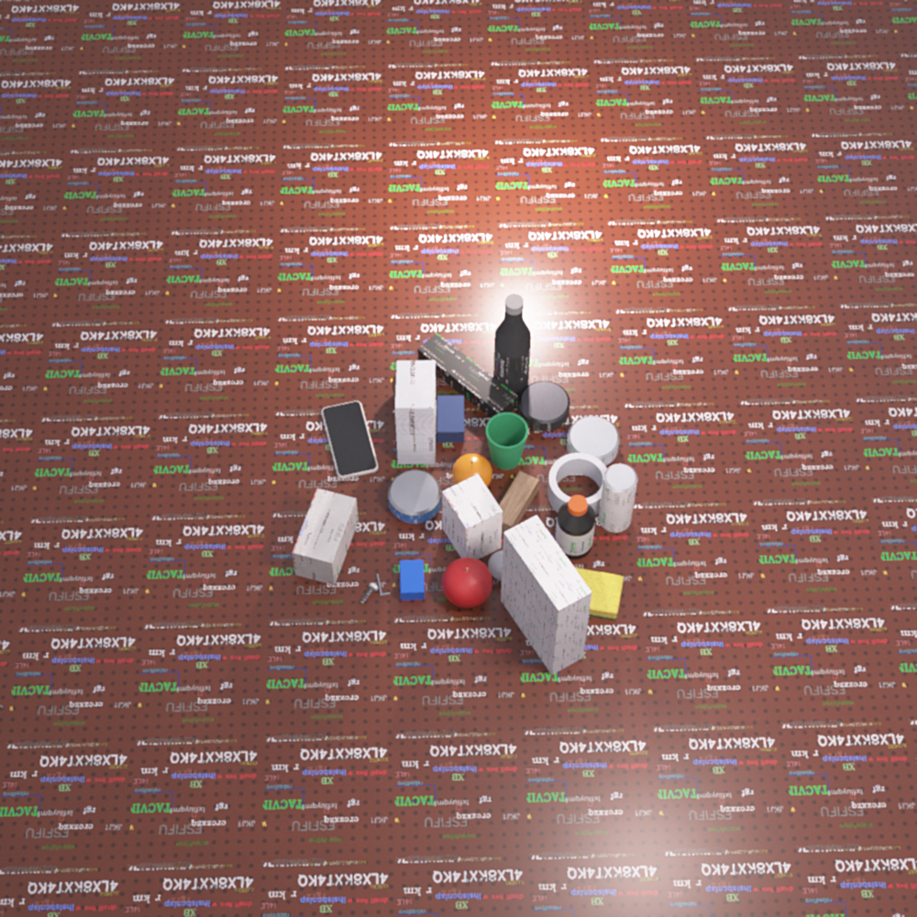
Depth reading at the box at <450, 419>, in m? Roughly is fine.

3.1m

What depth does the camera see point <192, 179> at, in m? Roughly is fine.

3.4m

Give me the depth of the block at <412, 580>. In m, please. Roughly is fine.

2.9m

